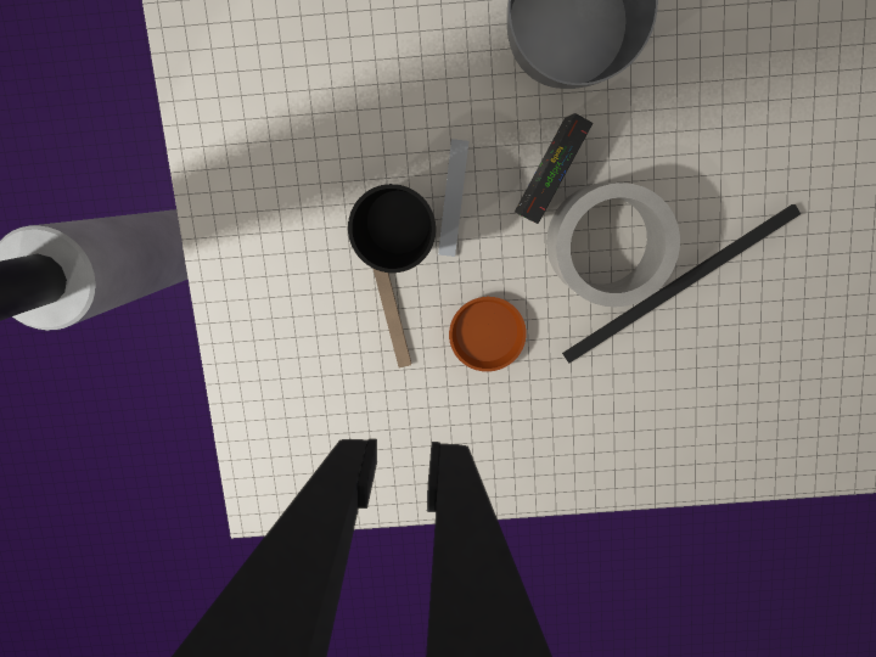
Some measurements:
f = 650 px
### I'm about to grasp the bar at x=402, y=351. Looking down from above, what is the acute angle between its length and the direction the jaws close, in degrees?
74

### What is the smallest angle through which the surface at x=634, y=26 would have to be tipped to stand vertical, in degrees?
7

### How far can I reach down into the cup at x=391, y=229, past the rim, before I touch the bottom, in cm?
7.8

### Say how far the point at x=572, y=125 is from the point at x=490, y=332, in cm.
18.7

